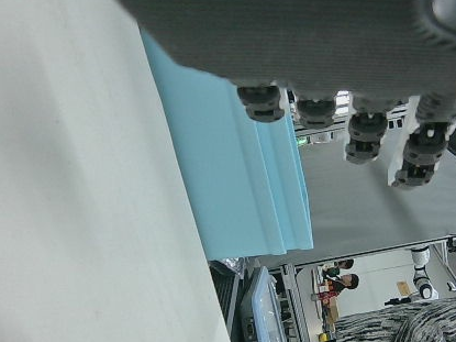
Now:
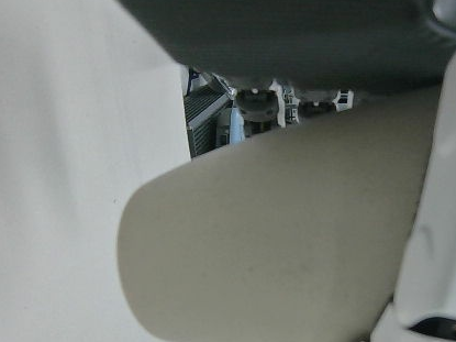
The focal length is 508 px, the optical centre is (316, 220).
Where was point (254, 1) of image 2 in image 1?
on the gripper
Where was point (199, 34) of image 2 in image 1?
on the gripper
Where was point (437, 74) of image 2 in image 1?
on the gripper
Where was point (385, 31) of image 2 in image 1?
on the gripper
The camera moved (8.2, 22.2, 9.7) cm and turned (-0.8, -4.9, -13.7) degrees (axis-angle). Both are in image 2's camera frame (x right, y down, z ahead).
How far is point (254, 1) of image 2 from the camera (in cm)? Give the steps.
Match in image 1: it moves with the camera, so can't triangulate
Depth ≈ 8.4 cm
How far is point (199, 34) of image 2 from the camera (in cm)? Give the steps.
Match in image 1: it moves with the camera, so can't triangulate
Depth ≈ 9.2 cm
